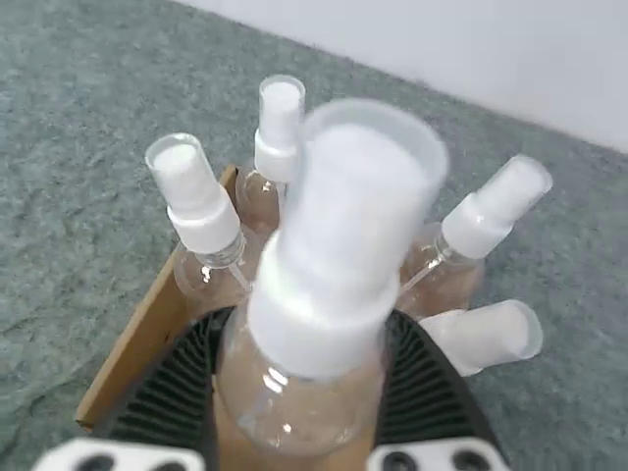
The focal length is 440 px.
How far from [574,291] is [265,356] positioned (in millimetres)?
283

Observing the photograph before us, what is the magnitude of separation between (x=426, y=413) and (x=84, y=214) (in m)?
0.287

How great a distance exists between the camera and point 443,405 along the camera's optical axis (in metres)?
0.091

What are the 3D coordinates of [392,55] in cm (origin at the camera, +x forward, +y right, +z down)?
(38.2, 6.0, -15.6)

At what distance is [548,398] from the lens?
278mm

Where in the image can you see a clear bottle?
(285, 412)

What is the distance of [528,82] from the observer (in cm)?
36.2

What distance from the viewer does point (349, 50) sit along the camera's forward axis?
39.3 centimetres

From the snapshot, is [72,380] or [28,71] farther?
[28,71]

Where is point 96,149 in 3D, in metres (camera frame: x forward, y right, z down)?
(0.334, -0.170, -0.065)

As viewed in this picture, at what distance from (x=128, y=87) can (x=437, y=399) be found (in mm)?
366

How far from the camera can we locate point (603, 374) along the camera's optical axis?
28.9 centimetres

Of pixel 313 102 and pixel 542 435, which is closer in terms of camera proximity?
pixel 542 435

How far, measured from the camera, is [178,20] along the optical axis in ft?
1.338

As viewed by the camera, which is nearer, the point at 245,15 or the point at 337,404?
the point at 337,404

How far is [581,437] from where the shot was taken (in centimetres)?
26.8

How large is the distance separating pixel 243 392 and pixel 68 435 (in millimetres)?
181

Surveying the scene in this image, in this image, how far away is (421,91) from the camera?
1.306 feet
